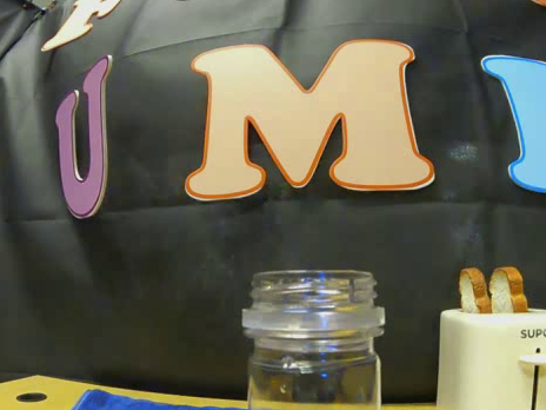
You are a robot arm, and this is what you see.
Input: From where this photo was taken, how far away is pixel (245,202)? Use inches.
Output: ~22.4 in
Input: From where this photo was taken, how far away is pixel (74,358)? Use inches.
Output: ~23.8 in
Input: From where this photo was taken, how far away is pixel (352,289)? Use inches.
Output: ~3.8 in
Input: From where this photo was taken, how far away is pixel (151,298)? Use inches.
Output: ~23.0 in
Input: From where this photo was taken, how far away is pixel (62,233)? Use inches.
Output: ~25.9 in
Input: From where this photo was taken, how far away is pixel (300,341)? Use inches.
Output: ~3.4 in
